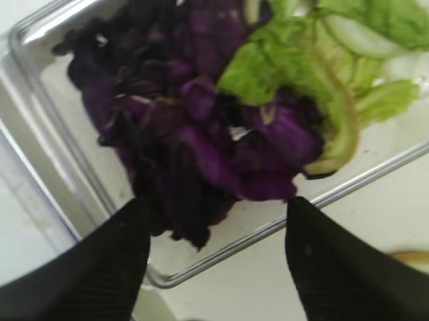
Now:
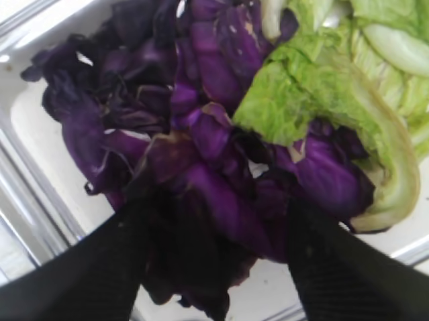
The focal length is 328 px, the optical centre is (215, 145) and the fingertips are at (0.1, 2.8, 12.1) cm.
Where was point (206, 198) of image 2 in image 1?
[194, 152]
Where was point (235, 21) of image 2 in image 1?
[224, 9]
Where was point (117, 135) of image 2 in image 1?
[126, 99]
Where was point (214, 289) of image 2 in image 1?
[198, 225]
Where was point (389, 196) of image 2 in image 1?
[335, 148]
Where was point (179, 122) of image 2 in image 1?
[175, 91]
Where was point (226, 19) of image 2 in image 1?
[217, 8]
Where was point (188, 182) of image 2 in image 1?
[180, 138]
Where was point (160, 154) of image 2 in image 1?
[159, 113]
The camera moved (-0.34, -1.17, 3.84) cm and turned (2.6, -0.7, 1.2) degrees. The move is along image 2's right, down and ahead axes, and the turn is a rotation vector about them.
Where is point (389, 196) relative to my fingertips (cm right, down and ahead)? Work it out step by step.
Match in image 1: (335, 148)
Lens distortion: small
Without the rotation = (335, 148) rotated by (-2.6, 0.7, -1.2) degrees = (340, 160)
Disparity in x = 340 − 389 = -49 px
Pixels from centre = 340 − 215 = 125 px
Depth = (focal length × move right − pixels from centre × move ahead) ÷ disparity = (328 × (-0.34) − 125 × 3.84) ÷ (-49) = (-111.52 − 480) ÷ (-49) = -591.52 ÷ (-49) = 12.1 cm
Right of the camera = (x − centre x) × depth ÷ focal length = (389 − 215) × 12.1 ÷ 328 = 6.4 cm
Down from the camera = (y − centre y) × depth ÷ focal length = (196 − 145) × 12.1 ÷ 328 = 1.9 cm
From the fingertips = (right, down, depth) − fingertips = (6.4, 1.9, 12.1) − (0.1, 2.8, 12.1) = (6.3, -0.9, 0.0) cm
Would closing now pinch that exact spot? no
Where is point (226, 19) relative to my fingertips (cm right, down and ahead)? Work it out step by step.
Match in image 1: (217, 8)
Lens distortion: small
Without the rotation = (217, 8) rotated by (-2.6, 0.7, -1.2) degrees = (218, 25)
Disparity in x = 218 − 226 = -8 px, too small to triangulate
Depth by eye ≈ 11.6 cm
Right of the camera = (x − centre x) × depth ÷ focal length = (226 − 215) × 11.6 ÷ 328 = 0.4 cm
Down from the camera = (y − centre y) × depth ÷ focal length = (19 − 145) × 11.6 ÷ 328 = -4.5 cm
From the fingertips = (right, down, depth) − fingertips = (0.4, -4.5, 11.6) − (0.1, 2.8, 12.1) = (0.3, -7.3, -0.5) cm
Would closing now pinch that exact spot? no
